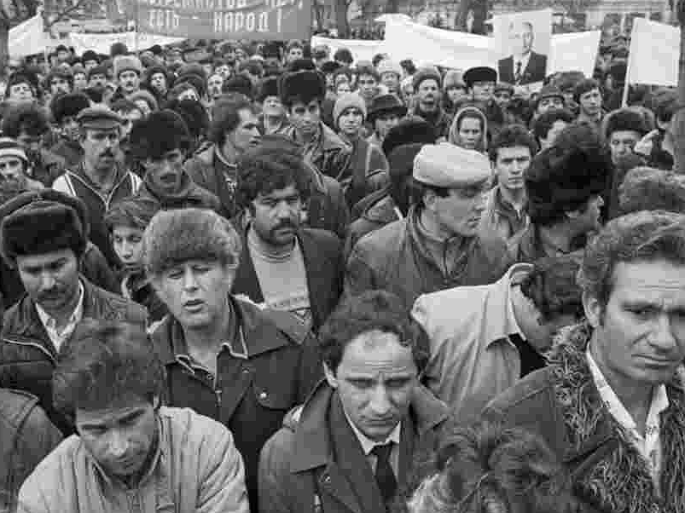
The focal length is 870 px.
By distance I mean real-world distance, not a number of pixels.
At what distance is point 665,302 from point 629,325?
0.35 feet

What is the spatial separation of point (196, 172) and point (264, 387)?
3.43m

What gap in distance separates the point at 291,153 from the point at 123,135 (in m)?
3.76

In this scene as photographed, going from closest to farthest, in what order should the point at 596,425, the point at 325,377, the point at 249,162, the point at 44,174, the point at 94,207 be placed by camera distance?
the point at 596,425, the point at 325,377, the point at 249,162, the point at 94,207, the point at 44,174

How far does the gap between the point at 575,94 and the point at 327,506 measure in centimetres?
835

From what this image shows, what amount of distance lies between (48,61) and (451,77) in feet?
41.6

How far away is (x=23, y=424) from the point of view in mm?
2790

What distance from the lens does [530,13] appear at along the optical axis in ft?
35.8

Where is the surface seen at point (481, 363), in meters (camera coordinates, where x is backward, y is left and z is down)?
(-3.03, -0.48, 0.37)

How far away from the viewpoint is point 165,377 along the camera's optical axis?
9.82 feet

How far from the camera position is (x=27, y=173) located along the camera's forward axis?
20.8 feet

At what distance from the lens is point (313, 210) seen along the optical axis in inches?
213

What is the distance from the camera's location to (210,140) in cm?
657

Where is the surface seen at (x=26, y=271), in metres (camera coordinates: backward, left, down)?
(-3.43, 1.26, 0.06)

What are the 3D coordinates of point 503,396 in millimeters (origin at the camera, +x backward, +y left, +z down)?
(-2349, -434, 378)

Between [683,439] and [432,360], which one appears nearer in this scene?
[683,439]

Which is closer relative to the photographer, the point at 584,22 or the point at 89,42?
the point at 89,42

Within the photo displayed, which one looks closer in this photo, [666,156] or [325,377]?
[325,377]

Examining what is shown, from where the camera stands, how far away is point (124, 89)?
39.5ft

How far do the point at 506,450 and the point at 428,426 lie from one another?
829 mm

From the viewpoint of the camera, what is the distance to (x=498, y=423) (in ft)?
6.55

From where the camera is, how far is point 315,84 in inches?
285

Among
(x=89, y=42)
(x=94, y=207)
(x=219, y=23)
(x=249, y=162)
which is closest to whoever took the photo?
(x=249, y=162)
